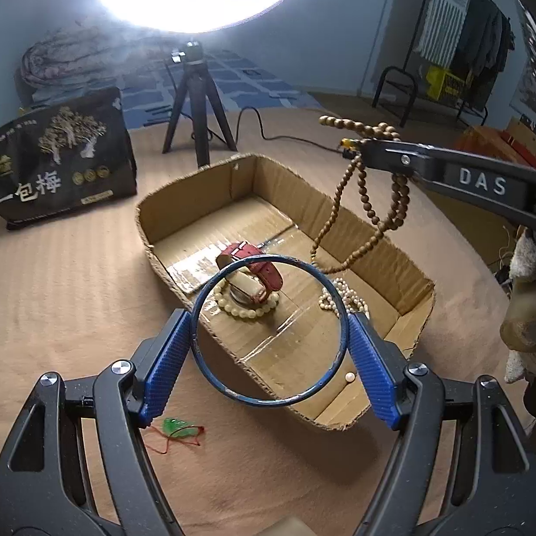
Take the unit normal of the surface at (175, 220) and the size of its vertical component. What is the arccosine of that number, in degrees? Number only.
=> 81
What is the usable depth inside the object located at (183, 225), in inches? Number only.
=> 2.2
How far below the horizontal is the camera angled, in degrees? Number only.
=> 54
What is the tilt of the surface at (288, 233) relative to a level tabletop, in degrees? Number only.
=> 7
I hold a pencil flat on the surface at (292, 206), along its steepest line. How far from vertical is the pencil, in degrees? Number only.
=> 10
